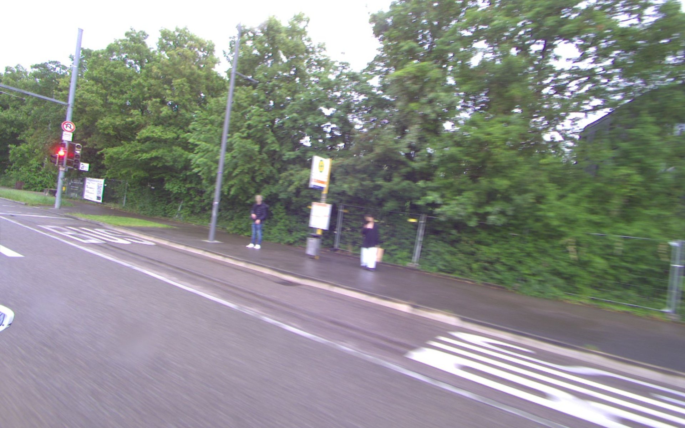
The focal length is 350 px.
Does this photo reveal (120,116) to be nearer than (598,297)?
No

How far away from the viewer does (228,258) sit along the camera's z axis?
10.5m

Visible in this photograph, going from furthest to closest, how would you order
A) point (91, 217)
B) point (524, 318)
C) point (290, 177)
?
point (91, 217) → point (290, 177) → point (524, 318)

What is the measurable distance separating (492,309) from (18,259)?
9.54 meters

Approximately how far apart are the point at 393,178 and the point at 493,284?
17.0ft

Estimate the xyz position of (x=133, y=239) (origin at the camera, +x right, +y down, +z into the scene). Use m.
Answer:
(-7.63, 0.54, 12.74)

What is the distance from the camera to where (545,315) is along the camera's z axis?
7.67m

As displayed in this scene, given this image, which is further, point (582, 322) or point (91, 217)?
point (91, 217)

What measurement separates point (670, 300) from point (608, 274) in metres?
1.42

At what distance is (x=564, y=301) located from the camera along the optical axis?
9981 millimetres

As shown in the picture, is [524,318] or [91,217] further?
[91,217]

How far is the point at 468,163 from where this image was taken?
11.9 meters

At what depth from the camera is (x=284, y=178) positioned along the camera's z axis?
15.2 m

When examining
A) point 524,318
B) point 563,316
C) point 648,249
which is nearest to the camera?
point 524,318

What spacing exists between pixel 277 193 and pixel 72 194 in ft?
81.6

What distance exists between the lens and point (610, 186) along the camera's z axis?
41.9 ft

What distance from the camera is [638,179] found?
32.3 ft

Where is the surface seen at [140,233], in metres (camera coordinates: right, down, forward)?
(-7.76, 0.35, 13.38)

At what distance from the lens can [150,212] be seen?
22.0m

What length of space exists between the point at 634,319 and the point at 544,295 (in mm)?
2032

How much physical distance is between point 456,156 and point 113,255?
1014cm

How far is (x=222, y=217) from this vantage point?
20092 millimetres

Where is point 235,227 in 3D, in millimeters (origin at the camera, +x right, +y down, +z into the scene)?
(-5454, 171, 17624)
